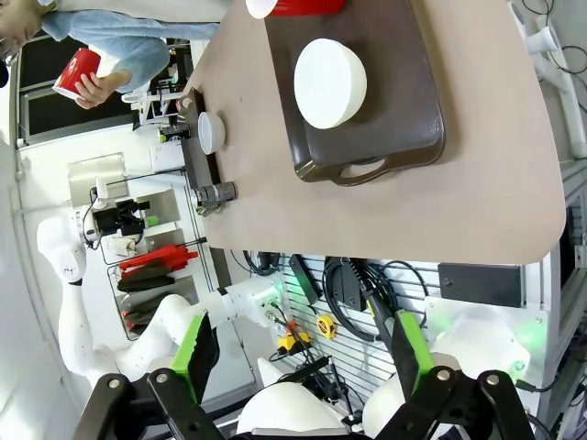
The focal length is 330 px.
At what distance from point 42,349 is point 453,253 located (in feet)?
14.317

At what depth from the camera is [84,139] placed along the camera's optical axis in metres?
3.456

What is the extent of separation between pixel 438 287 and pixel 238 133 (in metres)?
0.552

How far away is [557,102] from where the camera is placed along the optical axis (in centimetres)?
92.2

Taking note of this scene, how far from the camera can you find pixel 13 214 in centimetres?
289.2

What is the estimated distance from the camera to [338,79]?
1.143 feet

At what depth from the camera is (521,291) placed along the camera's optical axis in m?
0.402

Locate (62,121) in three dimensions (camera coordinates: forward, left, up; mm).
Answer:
(3282, 2937, 1322)

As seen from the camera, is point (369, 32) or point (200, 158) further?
point (200, 158)

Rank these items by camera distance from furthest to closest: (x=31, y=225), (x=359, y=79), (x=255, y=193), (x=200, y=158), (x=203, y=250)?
1. (x=203, y=250)
2. (x=31, y=225)
3. (x=200, y=158)
4. (x=255, y=193)
5. (x=359, y=79)

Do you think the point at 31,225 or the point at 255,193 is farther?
the point at 31,225

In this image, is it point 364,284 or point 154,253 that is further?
point 154,253

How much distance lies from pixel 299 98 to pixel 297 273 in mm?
631

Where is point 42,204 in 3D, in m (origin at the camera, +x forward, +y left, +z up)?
(3.219, 3.116, 0.274)

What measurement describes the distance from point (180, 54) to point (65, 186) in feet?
7.007

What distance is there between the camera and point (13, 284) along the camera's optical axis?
2660 mm

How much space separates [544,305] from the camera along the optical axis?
374 mm

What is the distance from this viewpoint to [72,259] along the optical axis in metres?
0.731

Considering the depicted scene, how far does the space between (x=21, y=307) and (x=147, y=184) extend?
230.1 cm

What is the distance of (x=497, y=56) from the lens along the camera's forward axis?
0.239 meters

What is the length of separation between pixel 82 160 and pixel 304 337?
3.808m

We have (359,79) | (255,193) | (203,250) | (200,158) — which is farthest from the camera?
(203,250)

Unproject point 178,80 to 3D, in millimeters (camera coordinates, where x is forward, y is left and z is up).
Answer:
(2907, 1173, 1443)
